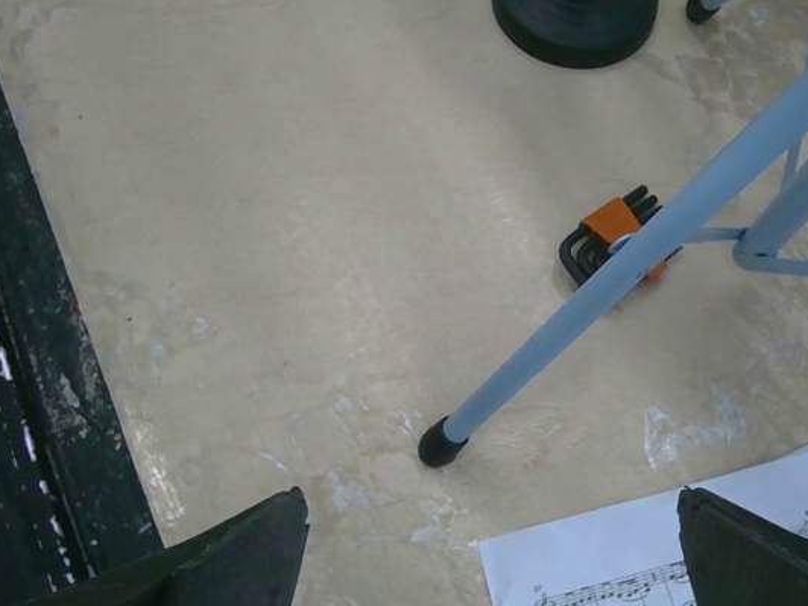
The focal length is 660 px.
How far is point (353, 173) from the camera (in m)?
0.39
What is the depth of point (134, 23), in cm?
41.1
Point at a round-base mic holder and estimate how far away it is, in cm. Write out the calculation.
Position in the image: (577, 18)
Edges: (497, 21), (653, 21)
Span in pixels = 653 − 497 = 156 px
Real span ≈ 10.1 cm
Distance from the camera = focal length × real span / span in pixels = 660 × 10.1 / 156 = 42.7 cm
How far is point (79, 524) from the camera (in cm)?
31.6
